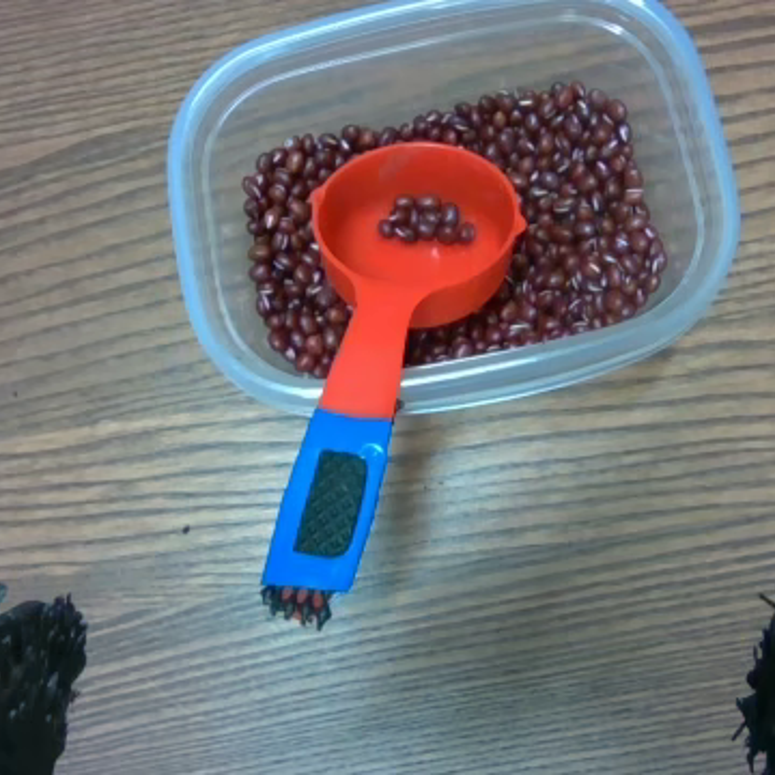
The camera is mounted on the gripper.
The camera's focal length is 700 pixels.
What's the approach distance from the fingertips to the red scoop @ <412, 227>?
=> Something like 171 mm.
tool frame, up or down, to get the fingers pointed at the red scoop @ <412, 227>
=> It's up in the gripper's frame.
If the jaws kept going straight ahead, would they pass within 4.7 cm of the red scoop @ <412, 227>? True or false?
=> True.
